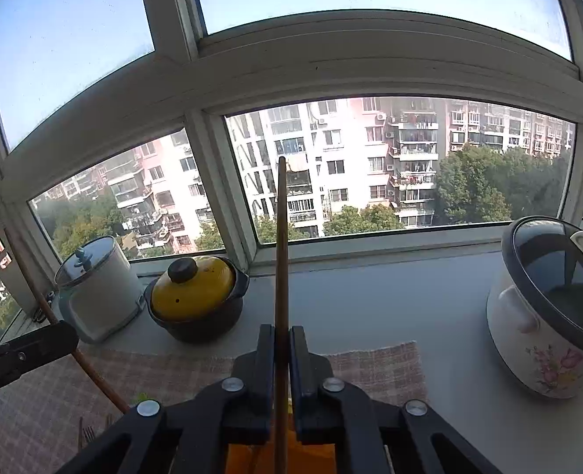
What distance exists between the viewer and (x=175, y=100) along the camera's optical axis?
362 mm

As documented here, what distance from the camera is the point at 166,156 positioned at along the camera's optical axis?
1.572 ft

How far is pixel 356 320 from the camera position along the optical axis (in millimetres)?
408

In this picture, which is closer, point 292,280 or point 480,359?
point 480,359

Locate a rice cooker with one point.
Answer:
(555, 307)

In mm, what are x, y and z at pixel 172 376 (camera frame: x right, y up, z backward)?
(-187, -217, -356)

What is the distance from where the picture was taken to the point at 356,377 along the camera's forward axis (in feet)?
1.047

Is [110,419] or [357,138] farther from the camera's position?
[357,138]

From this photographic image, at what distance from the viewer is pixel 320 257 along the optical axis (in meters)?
0.543

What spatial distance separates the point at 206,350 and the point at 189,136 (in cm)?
36.0

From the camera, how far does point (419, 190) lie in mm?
496

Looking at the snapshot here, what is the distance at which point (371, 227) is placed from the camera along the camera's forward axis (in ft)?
1.807

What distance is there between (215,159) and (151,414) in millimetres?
445

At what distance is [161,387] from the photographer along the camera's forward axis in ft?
1.111

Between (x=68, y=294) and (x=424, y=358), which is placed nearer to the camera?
(x=424, y=358)

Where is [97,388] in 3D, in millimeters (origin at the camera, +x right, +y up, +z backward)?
(-346, -263, -333)

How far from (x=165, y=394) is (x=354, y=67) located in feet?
1.837

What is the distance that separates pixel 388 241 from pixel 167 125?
1.569 feet
